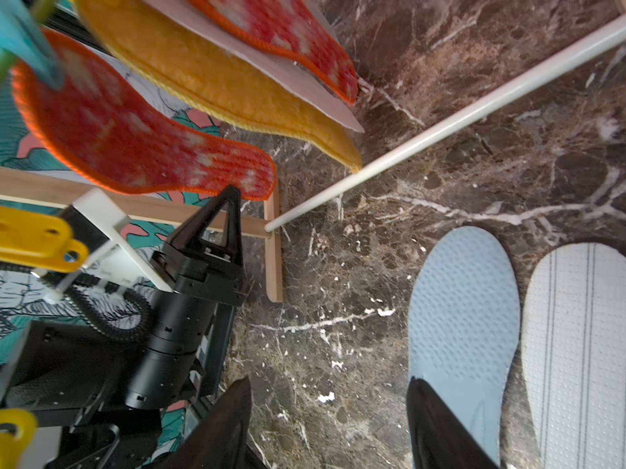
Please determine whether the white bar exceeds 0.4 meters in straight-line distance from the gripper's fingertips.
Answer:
Nope
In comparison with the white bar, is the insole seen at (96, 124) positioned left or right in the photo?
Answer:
Left
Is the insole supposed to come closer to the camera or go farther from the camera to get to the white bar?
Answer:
Farther
